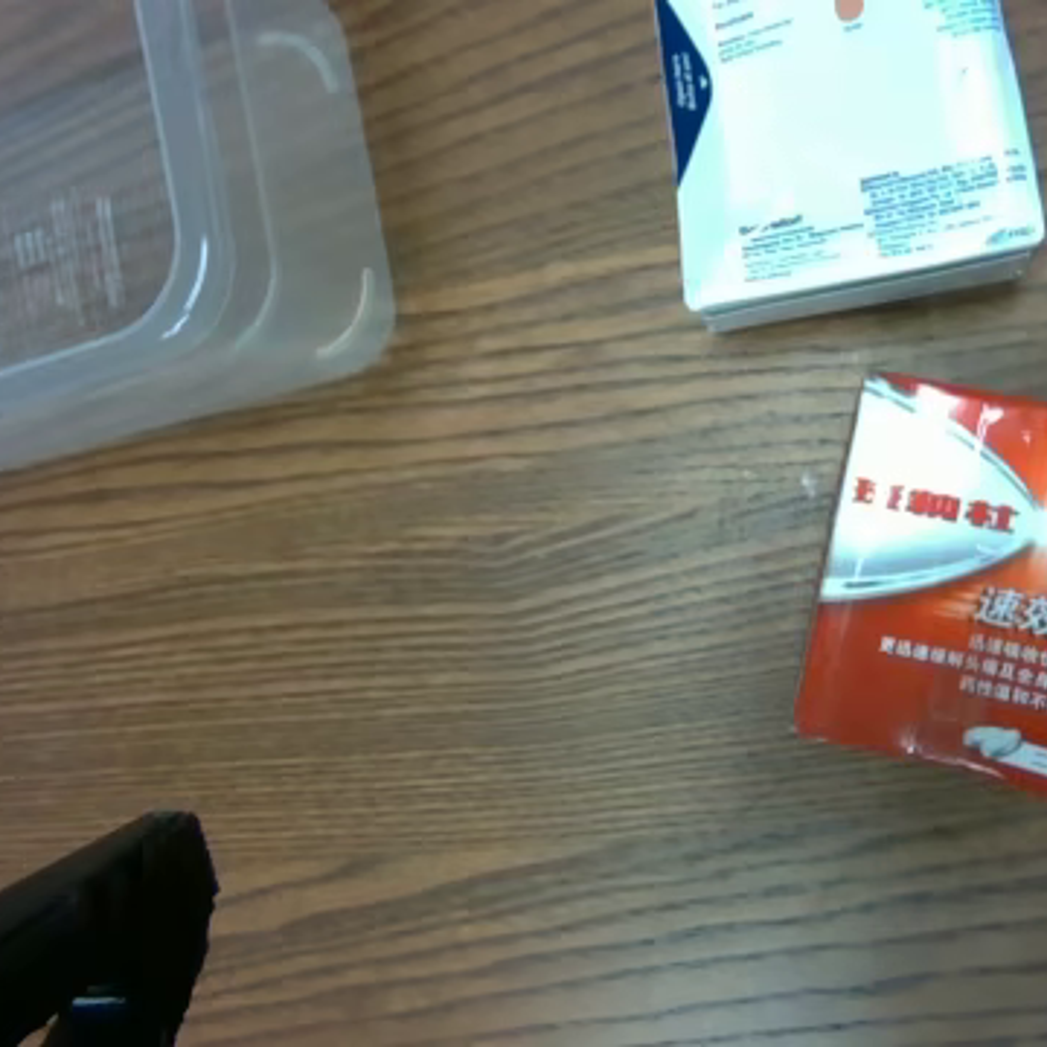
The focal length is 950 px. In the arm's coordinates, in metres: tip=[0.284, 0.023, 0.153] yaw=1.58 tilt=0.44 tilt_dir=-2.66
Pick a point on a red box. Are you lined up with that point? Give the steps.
Red box: at (1007, 492)
Spot straight below the gripper: (774, 626)
Offset right in the picture ≈ 0.053 m
Offset up in the picture ≈ 0.038 m
Picture right, in the arm's axes = (cos(yaw), sin(yaw)) = (cos(1.58), sin(1.58)) = (-0.009, 1.000)
Picture up, in the arm's axes = (-sin(yaw), cos(yaw)) = (-1.000, -0.009)
Move = offset right × picture right + offset up × picture up = 0.053 × (-0.009, 1.000) + 0.038 × (-1.000, -0.009) = (-0.038, 0.053) m
Target = tip + move = (0.284, 0.023) + (-0.038, 0.053) = (0.246, 0.076) m
Length of the move = √((-0.038)² + 0.053²) = 0.065 m
Lined up (within 0.02 m)? 0.065 ≥ 0.02, so no
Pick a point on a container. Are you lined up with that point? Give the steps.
Container: at (56, 231)
Spot straight below the gripper: (774, 626)
Offset right in the picture ≈ -0.235 m
Offset up in the picture ≈ 0.118 m
Picture right, in the arm's axes = (cos(yaw), sin(yaw)) = (cos(1.58), sin(1.58)) = (-0.009, 1.000)
Picture up, in the arm's axes = (-sin(yaw), cos(yaw)) = (-1.000, -0.009)
Move = offset right × picture right + offset up × picture up = -0.235 × (-0.009, 1.000) + 0.118 × (-1.000, -0.009) = (-0.116, -0.236) m
Target = tip + move = (0.284, 0.023) + (-0.116, -0.236) = (0.168, -0.213) m
Length of the move = √((-0.116)² + (-0.236)²) = 0.263 m
Lined up (within 0.02 m)? 0.263 ≥ 0.02, so no
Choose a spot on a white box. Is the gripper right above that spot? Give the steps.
White box: at (844, 103)
Spot straight below the gripper: (774, 626)
Offset right in the picture ≈ 0.016 m
Offset up in the picture ≈ 0.124 m
Picture right, in the arm's axes = (cos(yaw), sin(yaw)) = (cos(1.58), sin(1.58)) = (-0.009, 1.000)
Picture up, in the arm's axes = (-sin(yaw), cos(yaw)) = (-1.000, -0.009)
Move = offset right × picture right + offset up × picture up = 0.016 × (-0.009, 1.000) + 0.124 × (-1.000, -0.009) = (-0.124, 0.015) m
Target = tip + move = (0.284, 0.023) + (-0.124, 0.015) = (0.160, 0.038) m
Length of the move = √((-0.124)² + 0.015²) = 0.125 m
Lined up (within 0.02 m)? 0.125 ≥ 0.02, so no
